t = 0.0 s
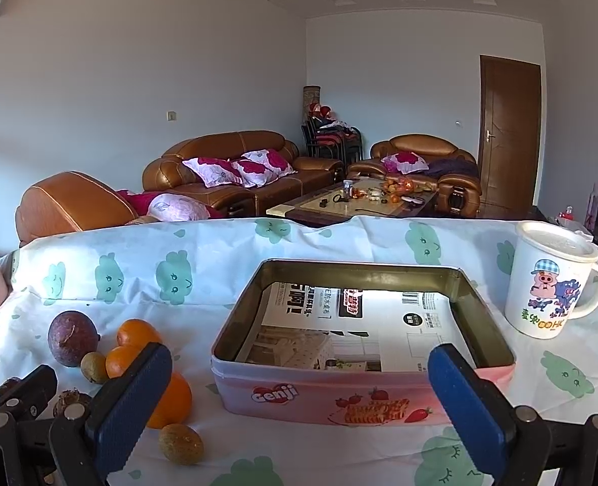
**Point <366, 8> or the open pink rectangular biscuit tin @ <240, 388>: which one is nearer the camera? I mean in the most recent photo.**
The open pink rectangular biscuit tin @ <240, 388>

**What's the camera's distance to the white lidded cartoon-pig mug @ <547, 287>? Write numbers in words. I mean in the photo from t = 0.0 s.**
Twenty-one centimetres

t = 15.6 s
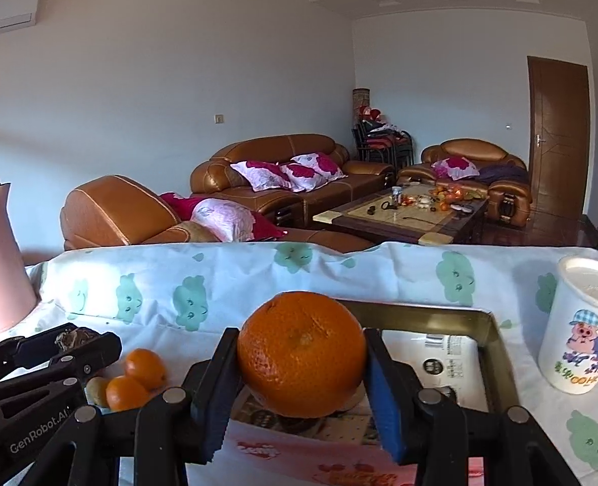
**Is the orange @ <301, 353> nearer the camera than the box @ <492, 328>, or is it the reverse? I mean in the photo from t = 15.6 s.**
The orange

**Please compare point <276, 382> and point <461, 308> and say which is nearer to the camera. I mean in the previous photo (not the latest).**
Point <276, 382>

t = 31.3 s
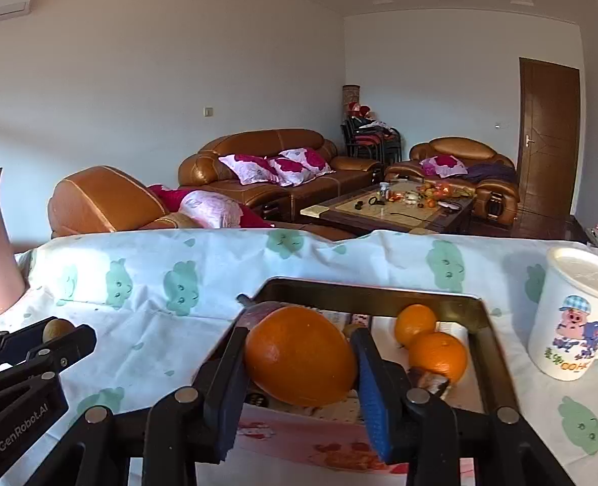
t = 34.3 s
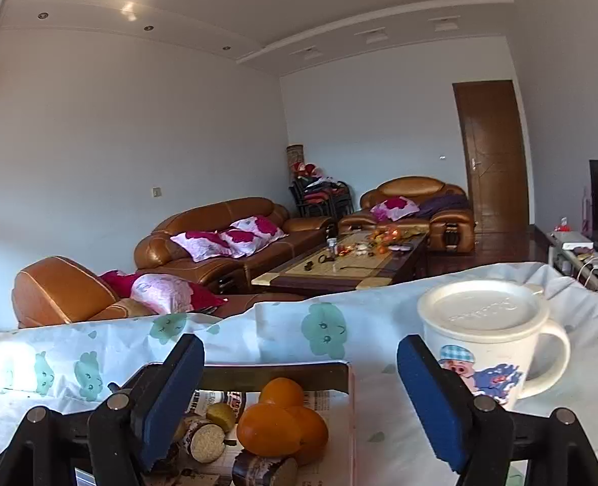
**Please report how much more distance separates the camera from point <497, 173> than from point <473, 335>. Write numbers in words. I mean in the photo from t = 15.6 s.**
Two hundred sixty-three centimetres

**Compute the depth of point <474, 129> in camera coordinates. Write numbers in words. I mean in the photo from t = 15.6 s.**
Three hundred forty-nine centimetres

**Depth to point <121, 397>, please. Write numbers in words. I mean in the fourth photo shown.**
Seven centimetres

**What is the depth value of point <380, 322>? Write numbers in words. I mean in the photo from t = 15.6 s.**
Twenty-seven centimetres

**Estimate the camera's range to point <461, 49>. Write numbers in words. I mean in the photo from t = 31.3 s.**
Three hundred eighteen centimetres

